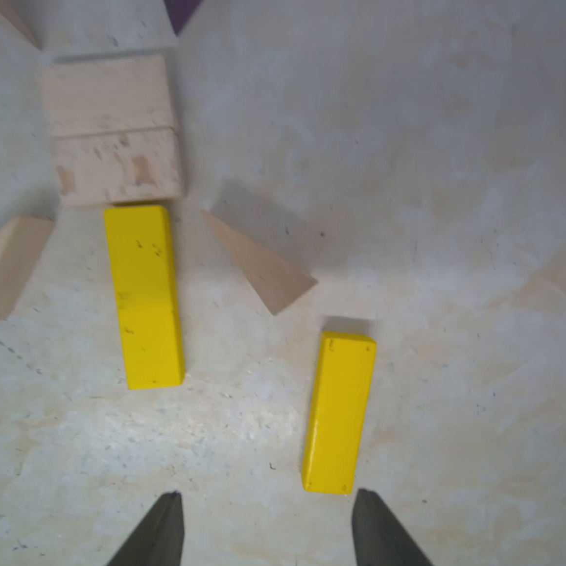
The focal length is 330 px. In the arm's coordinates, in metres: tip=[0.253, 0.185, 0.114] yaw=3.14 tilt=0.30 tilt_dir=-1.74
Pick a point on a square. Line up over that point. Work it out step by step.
Square: at (112, 132)
Spot straight below the gripper: (264, 362)
Error right in the image ≈ -0.074 m
Error up in the image ≈ 0.114 m
Image right, in the arm's axes = (cos(yaw), sin(yaw)) = (cos(3.14), sin(3.14)) = (-1.000, 0.002)
Image up, in the arm's axes = (-sin(yaw), cos(yaw)) = (-0.002, -1.000)
Move = error right × image right + error up × image up = -0.074 × (-1.000, 0.002) + 0.114 × (-0.002, -1.000) = (0.074, -0.114) m
New position = tip + move = (0.253, 0.185) + (0.074, -0.114) = (0.327, 0.071) m
Distance to move = √(0.074² + (-0.114)²) = 0.136 m
Already lined up (within 0.02 m)? 0.136 ≥ 0.02, so no
